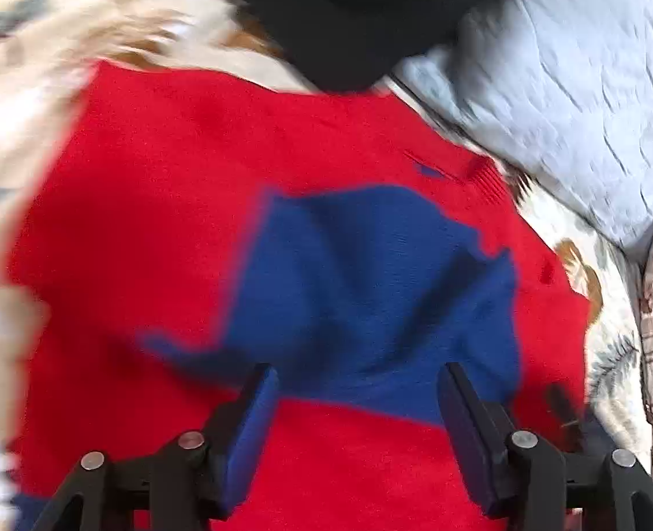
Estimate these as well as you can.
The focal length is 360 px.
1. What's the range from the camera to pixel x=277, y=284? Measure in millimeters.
170 millimeters
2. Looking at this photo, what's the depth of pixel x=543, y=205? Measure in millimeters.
359 millimeters
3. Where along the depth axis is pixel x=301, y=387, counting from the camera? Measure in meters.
0.162 meters
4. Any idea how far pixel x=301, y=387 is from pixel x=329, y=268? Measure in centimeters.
6.1 centimeters
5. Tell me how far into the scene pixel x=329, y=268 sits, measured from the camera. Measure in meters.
0.182 meters
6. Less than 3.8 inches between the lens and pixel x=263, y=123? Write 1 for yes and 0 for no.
0
